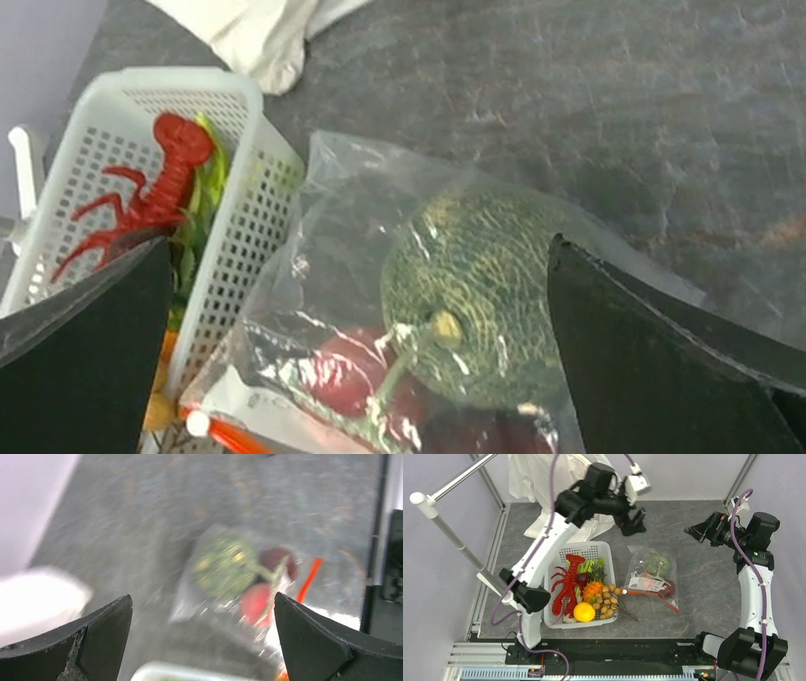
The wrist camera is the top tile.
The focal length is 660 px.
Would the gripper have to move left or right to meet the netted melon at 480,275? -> right
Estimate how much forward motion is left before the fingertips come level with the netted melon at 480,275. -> 3.4 in
